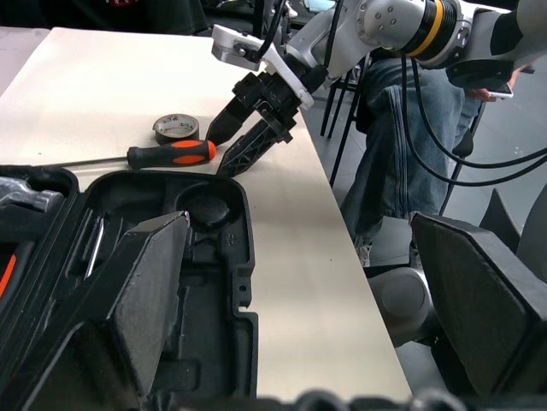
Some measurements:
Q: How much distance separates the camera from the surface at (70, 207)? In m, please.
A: 0.27 metres
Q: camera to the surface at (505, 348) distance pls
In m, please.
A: 0.06 metres
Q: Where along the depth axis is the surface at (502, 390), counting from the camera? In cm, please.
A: 6 centimetres
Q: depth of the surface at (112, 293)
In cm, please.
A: 6 centimetres
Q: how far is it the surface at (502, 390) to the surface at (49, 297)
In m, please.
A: 0.24 metres
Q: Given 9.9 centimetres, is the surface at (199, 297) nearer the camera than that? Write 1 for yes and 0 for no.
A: 0
